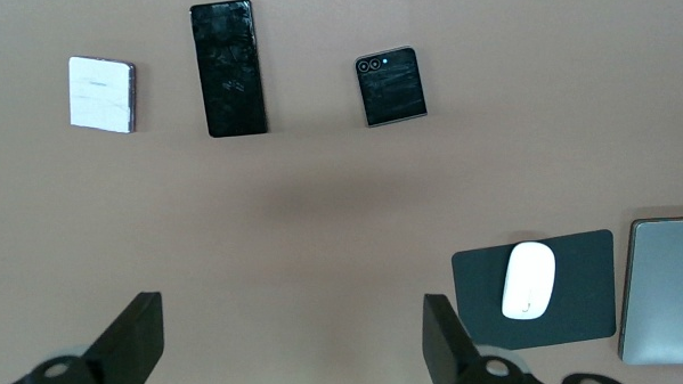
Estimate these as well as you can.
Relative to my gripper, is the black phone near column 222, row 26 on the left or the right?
Left.

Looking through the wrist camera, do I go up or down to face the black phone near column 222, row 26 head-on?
Up.

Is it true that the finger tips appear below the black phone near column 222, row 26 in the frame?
Yes.

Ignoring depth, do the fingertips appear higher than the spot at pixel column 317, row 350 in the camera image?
Yes.

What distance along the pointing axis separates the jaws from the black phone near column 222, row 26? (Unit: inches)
About 14.0 in.

